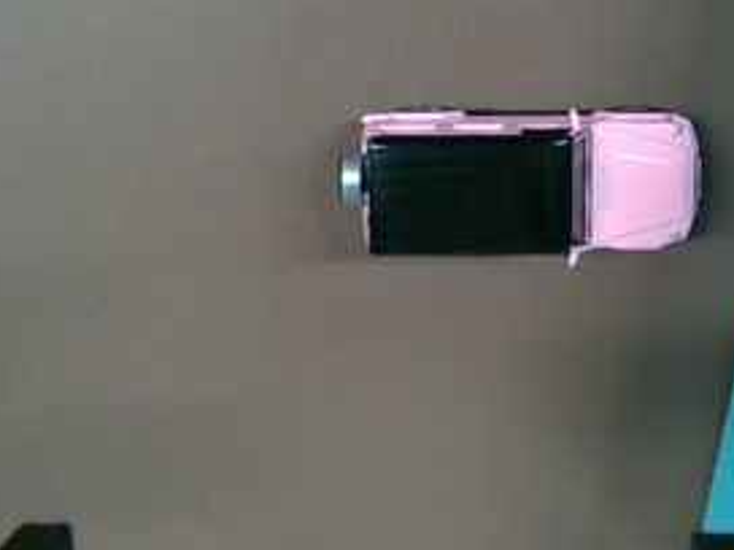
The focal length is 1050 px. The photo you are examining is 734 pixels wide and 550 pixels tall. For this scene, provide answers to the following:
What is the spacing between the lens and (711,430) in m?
0.421

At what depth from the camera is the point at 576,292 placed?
0.413 meters

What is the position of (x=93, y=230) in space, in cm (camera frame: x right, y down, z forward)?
(-10.8, -1.8, 42.7)

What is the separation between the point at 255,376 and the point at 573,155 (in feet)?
0.534

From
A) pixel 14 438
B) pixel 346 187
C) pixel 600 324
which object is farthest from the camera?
pixel 14 438

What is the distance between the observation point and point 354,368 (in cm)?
43.0

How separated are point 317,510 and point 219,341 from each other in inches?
3.24

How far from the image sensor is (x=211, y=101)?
40.8cm

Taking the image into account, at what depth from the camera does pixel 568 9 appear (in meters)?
0.385

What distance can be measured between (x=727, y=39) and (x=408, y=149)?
132 mm

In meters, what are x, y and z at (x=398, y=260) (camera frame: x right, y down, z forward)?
(0.013, -0.006, 0.417)

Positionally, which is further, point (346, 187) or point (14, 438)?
point (14, 438)

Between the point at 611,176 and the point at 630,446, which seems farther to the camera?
the point at 630,446

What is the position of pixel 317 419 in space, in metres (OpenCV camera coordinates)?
(-0.019, 0.058, 0.438)

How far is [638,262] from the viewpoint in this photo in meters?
0.407

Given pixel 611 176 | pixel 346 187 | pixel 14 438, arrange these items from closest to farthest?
pixel 611 176 < pixel 346 187 < pixel 14 438

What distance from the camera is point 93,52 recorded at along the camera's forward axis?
0.408 metres

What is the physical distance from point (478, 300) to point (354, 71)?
0.103 meters

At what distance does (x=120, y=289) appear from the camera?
43.2 centimetres

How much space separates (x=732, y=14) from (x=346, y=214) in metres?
0.167

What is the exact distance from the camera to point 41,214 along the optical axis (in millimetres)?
427

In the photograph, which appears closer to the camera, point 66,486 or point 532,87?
point 532,87

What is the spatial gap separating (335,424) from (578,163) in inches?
6.03
